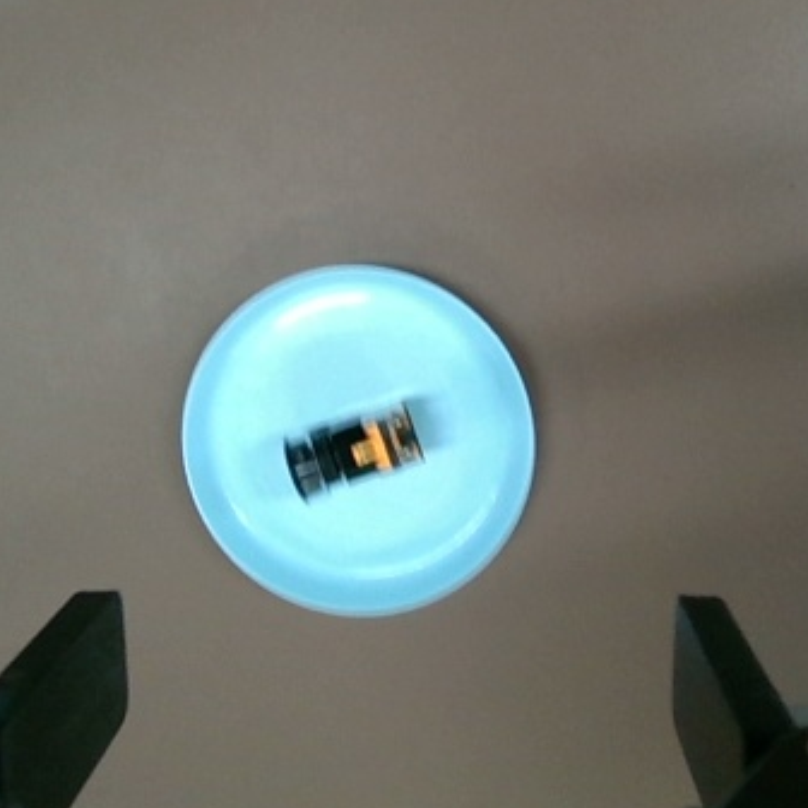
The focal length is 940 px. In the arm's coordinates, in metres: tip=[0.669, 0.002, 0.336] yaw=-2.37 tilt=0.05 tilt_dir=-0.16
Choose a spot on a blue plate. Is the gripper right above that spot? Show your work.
Blue plate: at (333, 345)
Spot straight below the gripper: (460, 381)
Error right in the picture ≈ -0.067 m
Error up in the picture ≈ 0.022 m
Picture right, in the arm's axes = (cos(yaw), sin(yaw)) = (cos(-2.37), sin(-2.37)) = (-0.717, -0.697)
Picture up, in the arm's axes = (-sin(yaw), cos(yaw)) = (0.697, -0.717)
Move = error right · picture right + error up · picture up = -0.067 · (-0.717, -0.697) + 0.022 · (0.697, -0.717) = (0.063, 0.031) m
Goal = tip + move = (0.669, 0.002) + (0.063, 0.031) = (0.732, 0.033) m
Distance to move = √(0.063² + 0.031²) = 0.070 m
Lined up (within 0.02 m)? 0.070 ≥ 0.02, so no
